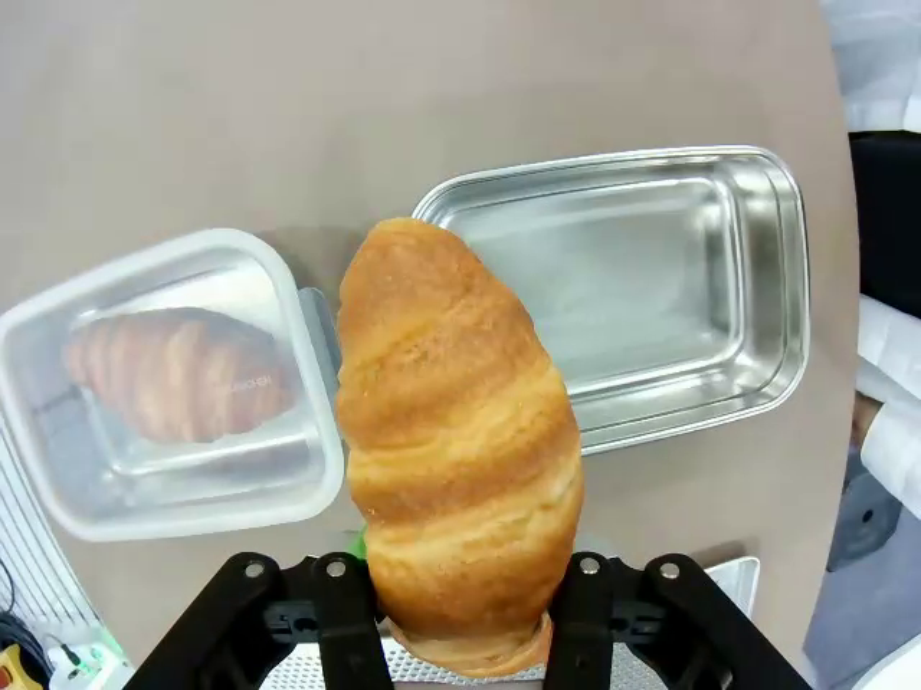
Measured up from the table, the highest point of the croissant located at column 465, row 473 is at 18.4 centimetres.
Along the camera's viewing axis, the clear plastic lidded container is 23.3 centimetres out.
